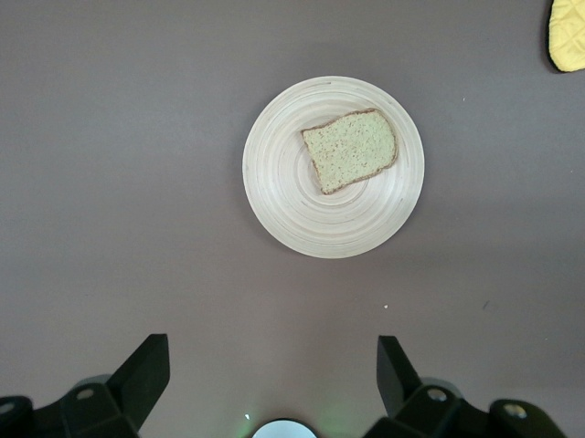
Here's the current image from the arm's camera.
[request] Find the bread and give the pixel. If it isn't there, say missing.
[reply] (x=351, y=149)
